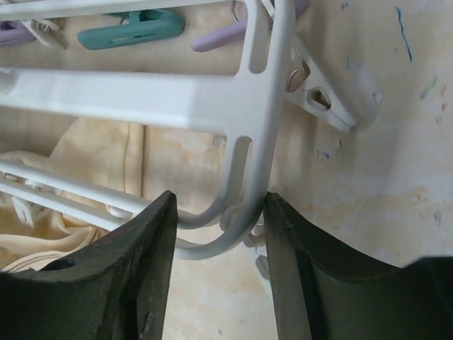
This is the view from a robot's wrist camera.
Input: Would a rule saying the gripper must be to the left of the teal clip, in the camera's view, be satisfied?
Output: No
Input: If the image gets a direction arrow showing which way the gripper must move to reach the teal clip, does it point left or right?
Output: Left
